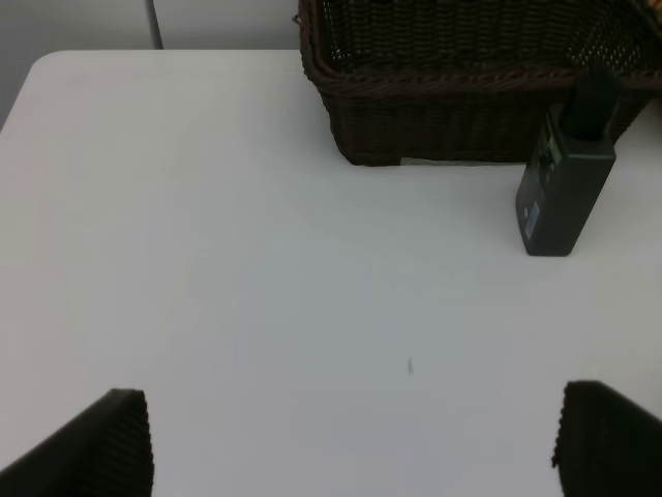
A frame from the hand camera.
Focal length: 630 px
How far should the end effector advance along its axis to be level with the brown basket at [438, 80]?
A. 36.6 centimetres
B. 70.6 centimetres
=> A
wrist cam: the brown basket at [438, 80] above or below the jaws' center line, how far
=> up 1.2 centimetres
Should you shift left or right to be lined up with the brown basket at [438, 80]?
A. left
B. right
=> B
